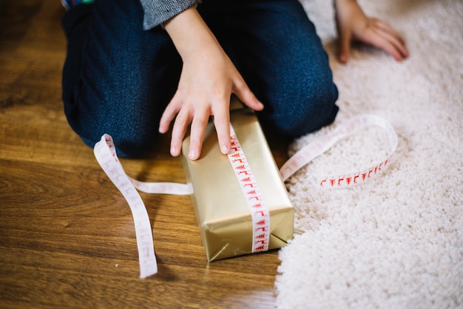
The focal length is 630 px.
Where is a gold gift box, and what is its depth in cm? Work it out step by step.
Position in the image: (229, 193)
Opposite edges: (232, 100), (241, 254)
Apparent size = √((241 - 232)² + (254 - 100)²) = 154 px
True size ≈ 17.0 cm
Distance = focal length × true size / apparent size = 630 × 17.0 / 154 = 69.5 cm
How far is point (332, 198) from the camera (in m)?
0.759
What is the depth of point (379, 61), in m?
0.947
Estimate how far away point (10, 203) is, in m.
0.767
